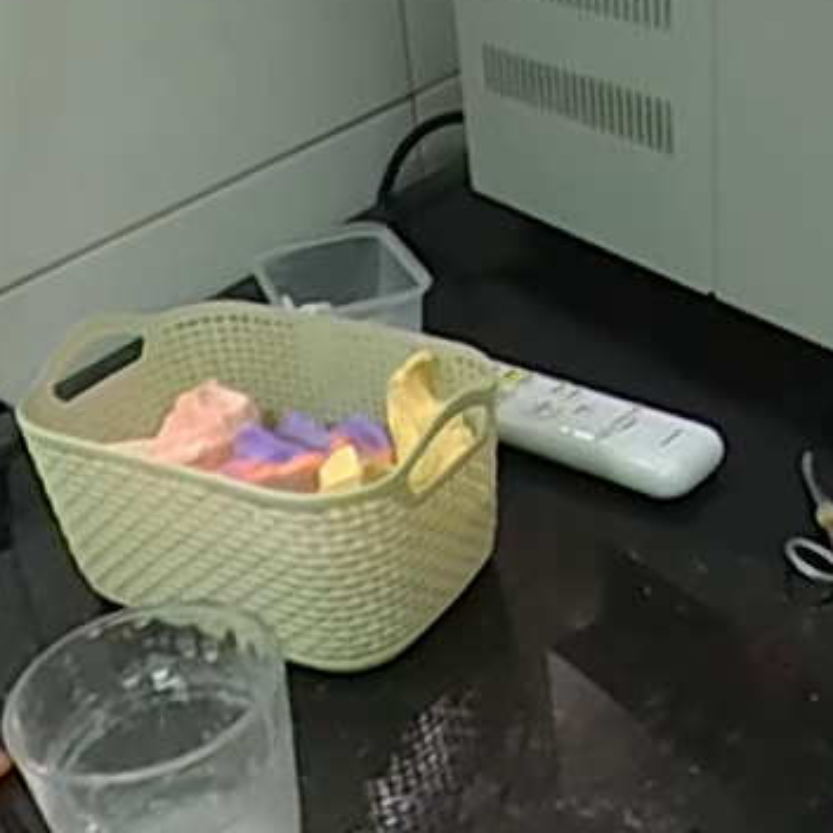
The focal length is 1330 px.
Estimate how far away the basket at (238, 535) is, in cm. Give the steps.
Edge pixels: (22, 438), (497, 438)
Real span ≈ 18.6 cm
Span in pixels = 497 - 22 = 475 px
Distance from the camera = focal length · real span / span in pixels = 1330 · 18.6 / 475 = 52.1 cm
